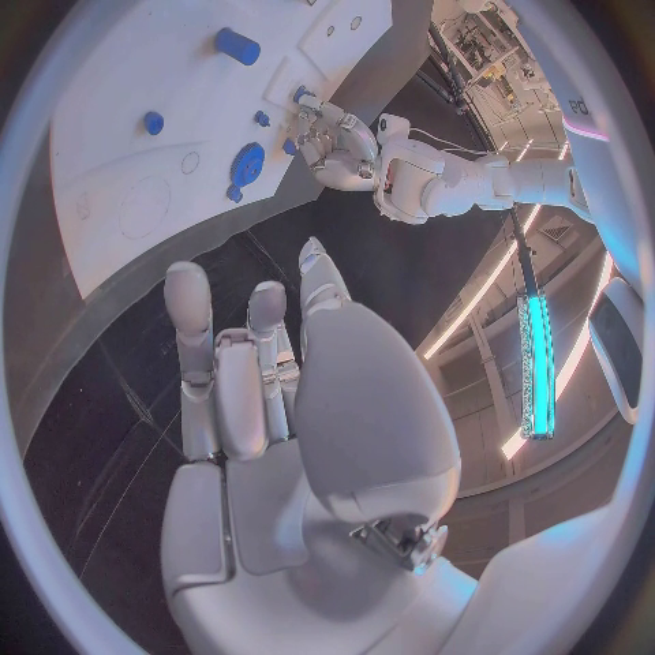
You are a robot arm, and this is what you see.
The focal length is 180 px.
[INFO] the point at column 478, row 365 camera depth (centimetres): 219.0
[INFO] the point at column 234, row 288 camera distance (centimetres): 74.3
[INFO] the point at column 292, row 234 camera range (centimetres): 93.7
[INFO] shallower of the point at column 444, row 236 and the point at column 478, row 330: point at column 444, row 236
[INFO] estimated 3D distance, the point at column 234, row 288 to the point at column 227, row 199 (centimetres): 53.6
[INFO] the point at column 227, row 199 z distance from camera (centimetres): 25.7
